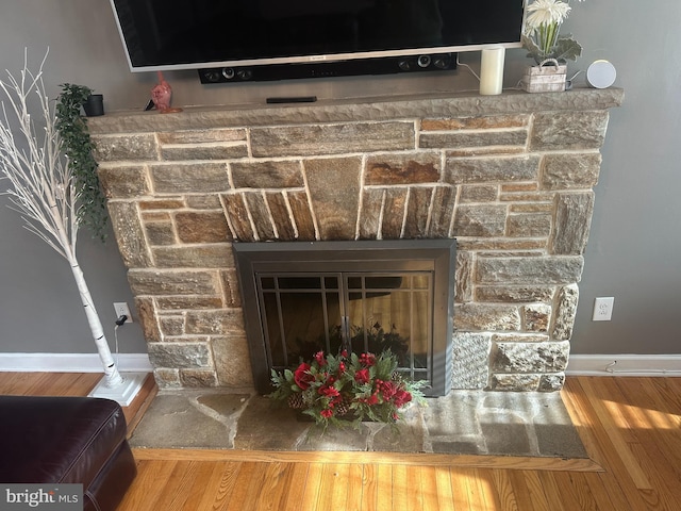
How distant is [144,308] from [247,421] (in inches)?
26.9

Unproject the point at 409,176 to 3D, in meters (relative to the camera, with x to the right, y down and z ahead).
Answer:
(0.26, -0.30, 1.79)

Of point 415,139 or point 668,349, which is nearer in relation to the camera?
point 415,139

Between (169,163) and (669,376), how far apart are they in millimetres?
2398

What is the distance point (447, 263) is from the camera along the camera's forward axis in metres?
1.89

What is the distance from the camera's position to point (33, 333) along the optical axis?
98.0 inches

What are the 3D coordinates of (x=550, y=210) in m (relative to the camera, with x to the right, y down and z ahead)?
(0.80, -0.17, 1.82)

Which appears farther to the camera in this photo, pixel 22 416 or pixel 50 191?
pixel 50 191

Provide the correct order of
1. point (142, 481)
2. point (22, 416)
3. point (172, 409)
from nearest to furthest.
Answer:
point (22, 416), point (142, 481), point (172, 409)

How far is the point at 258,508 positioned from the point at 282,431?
14.1 inches

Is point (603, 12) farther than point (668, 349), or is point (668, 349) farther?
point (668, 349)

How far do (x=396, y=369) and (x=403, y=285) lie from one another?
1.33 feet

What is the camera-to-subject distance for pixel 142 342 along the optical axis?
2422 millimetres

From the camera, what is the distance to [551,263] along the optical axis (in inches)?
74.7

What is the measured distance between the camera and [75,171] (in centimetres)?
192

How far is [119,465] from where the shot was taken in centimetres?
173

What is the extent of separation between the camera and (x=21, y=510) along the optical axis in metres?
1.36

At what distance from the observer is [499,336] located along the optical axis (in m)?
2.05

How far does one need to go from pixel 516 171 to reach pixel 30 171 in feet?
6.51

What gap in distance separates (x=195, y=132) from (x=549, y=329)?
64.7 inches

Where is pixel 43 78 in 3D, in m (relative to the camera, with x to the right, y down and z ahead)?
(-1.20, -0.71, 1.92)

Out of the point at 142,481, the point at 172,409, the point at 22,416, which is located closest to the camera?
the point at 22,416

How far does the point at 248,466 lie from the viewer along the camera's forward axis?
190cm
